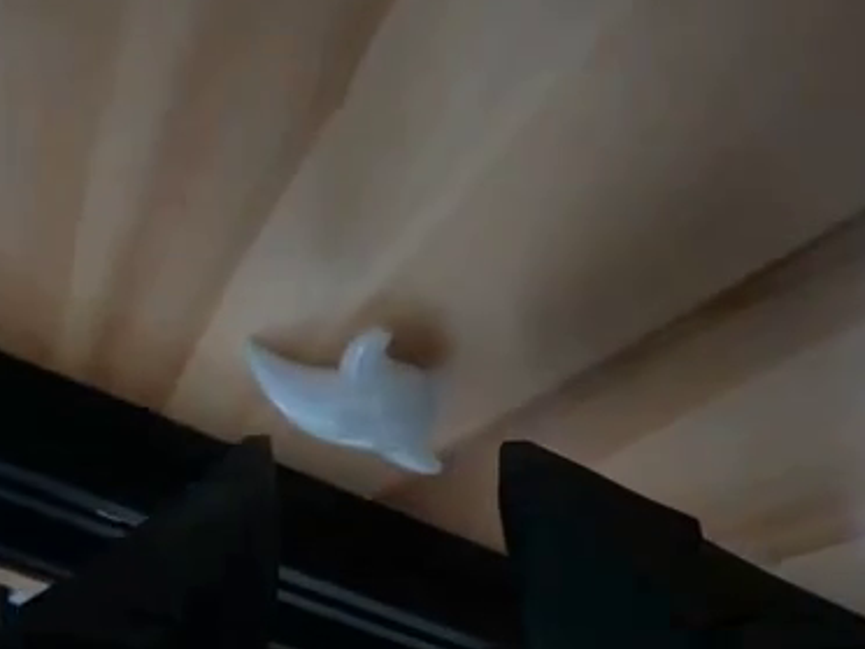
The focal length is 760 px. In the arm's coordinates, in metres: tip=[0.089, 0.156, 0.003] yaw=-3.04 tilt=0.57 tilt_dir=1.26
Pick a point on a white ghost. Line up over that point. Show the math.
White ghost: at (347, 398)
Where the gripper would land: (428, 399)
Offset right in the image ~ -0.012 m
Offset up in the image ~ 0.000 m
Image right, in the arm's axes = (cos(yaw), sin(yaw)) = (cos(-3.04), sin(-3.04)) = (-0.995, -0.101)
Image up, in the arm's axes = (-sin(yaw), cos(yaw)) = (0.101, -0.995)
Move = offset right * image right + offset up * image up = -0.012 * (-0.995, -0.101) + 0.000 * (0.101, -0.995) = (0.012, 0.001) m
Target = tip + move = (0.089, 0.156) + (0.012, 0.001) = (0.101, 0.157) m
Length of the move = sqrt(0.012**2 + 0.001**2) = 0.012 m
Lined up already (within 0.02 m)? 0.012 < 0.02, so yes
